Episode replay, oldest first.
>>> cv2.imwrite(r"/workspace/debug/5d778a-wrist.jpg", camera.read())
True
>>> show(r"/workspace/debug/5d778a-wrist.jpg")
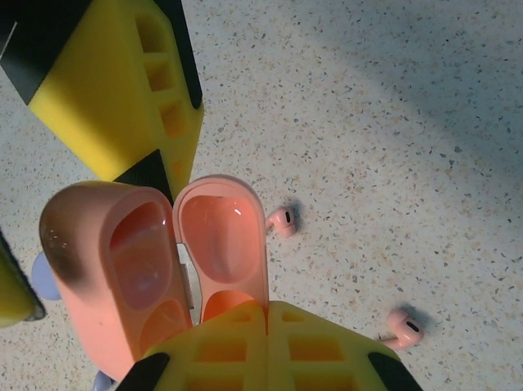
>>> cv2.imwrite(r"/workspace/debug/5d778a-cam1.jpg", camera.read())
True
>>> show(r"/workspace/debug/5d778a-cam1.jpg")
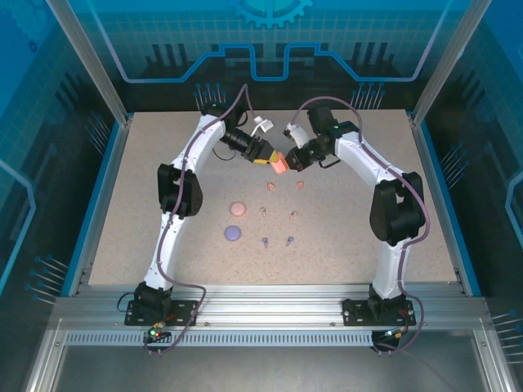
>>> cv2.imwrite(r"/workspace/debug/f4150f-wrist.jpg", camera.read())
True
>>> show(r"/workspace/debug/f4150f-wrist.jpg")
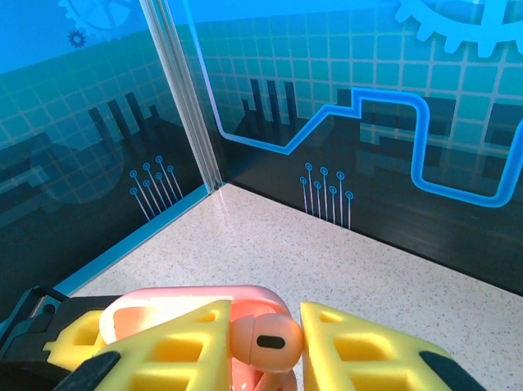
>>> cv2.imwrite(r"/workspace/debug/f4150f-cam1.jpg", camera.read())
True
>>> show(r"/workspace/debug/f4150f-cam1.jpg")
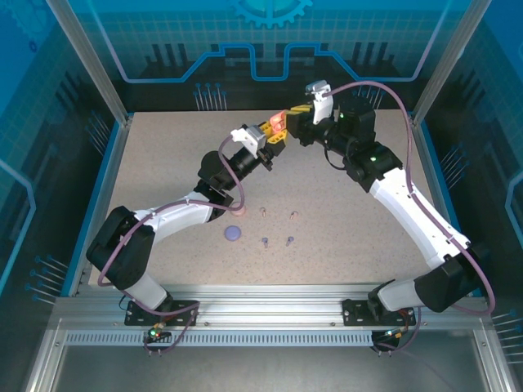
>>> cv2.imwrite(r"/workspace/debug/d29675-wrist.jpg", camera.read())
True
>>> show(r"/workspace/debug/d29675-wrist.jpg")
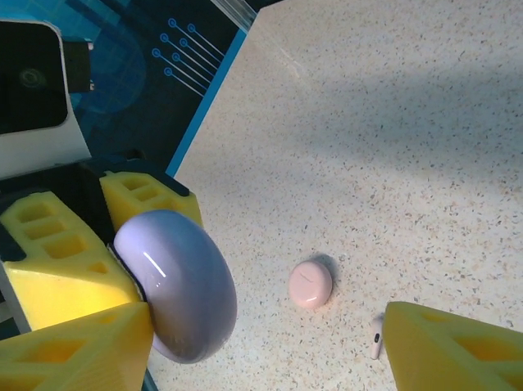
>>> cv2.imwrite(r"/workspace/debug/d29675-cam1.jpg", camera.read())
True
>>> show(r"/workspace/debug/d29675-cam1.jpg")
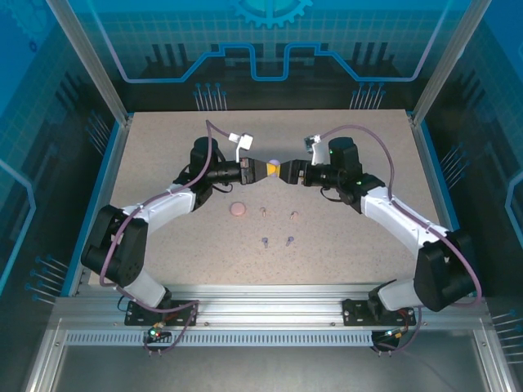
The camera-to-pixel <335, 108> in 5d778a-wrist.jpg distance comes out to 23.3cm.
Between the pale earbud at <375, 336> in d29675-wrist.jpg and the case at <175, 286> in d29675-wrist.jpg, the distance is 22.9cm.
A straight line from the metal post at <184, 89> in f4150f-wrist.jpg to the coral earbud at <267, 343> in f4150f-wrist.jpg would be 77.9cm long.
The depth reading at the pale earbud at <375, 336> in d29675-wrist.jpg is 26.1cm.
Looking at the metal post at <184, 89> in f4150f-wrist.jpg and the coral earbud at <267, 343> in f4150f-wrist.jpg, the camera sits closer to the coral earbud.
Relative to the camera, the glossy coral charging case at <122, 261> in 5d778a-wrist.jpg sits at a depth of 6.9cm.
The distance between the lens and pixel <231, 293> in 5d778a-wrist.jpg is 8.7cm.
